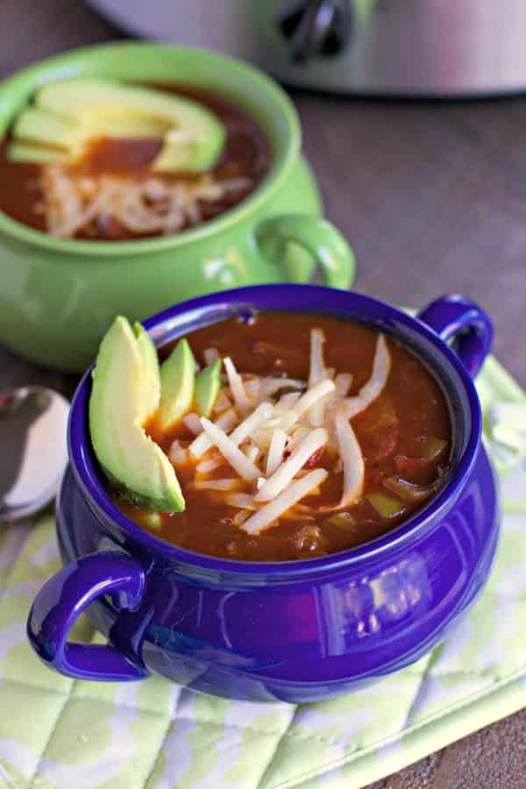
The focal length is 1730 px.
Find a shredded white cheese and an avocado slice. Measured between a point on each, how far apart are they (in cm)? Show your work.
Shredded white cheese: pixel (284, 501), depth ≈ 50.6 cm
Avocado slice: pixel (122, 117), depth ≈ 71.4 cm
Difference across the image ≈ 15.9 cm
Depth difference = 71.4 - 50.6 = 20.8 cm
Straight-line distance = √(difference across the image² + depth difference²) = √(15.9² + 20.8²) = 26.2 cm
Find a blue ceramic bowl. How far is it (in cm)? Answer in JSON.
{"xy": [287, 597], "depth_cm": 48.8}
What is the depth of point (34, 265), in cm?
63.9
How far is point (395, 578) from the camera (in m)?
0.50
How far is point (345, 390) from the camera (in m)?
0.55
